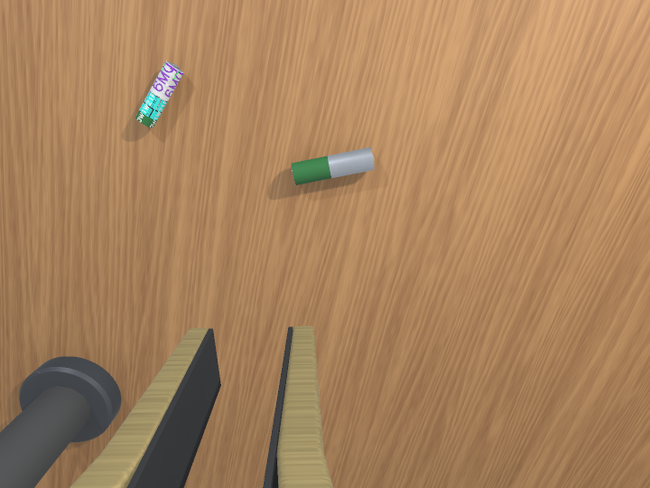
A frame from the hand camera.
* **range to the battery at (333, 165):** 30 cm
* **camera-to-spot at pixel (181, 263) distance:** 35 cm
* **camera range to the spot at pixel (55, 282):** 35 cm
